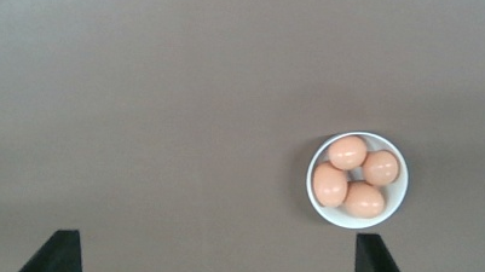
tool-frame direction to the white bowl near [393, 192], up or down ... down
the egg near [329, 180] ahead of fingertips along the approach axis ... 37.6 centimetres
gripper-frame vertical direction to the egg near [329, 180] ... down
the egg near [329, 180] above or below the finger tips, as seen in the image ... above
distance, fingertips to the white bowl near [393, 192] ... 44.2 centimetres
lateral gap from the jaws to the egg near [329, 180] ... 10.4 centimetres to the right
